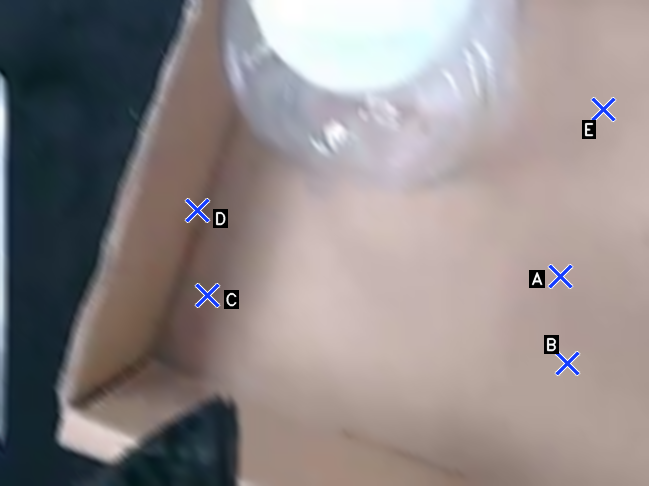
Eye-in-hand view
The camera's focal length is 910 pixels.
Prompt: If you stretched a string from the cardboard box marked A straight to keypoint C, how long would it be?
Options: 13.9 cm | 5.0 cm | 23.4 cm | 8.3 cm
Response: 8.3 cm

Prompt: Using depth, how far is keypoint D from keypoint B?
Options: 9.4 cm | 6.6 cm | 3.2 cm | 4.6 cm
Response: 9.4 cm

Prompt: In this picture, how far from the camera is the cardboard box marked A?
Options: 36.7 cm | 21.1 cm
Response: 21.1 cm

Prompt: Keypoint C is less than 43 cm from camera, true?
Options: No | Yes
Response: Yes

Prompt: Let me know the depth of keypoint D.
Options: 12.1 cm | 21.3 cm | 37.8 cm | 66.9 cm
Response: 21.3 cm

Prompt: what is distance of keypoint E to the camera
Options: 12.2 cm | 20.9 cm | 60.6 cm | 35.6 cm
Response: 20.9 cm

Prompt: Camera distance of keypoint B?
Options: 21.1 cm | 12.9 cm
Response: 21.1 cm

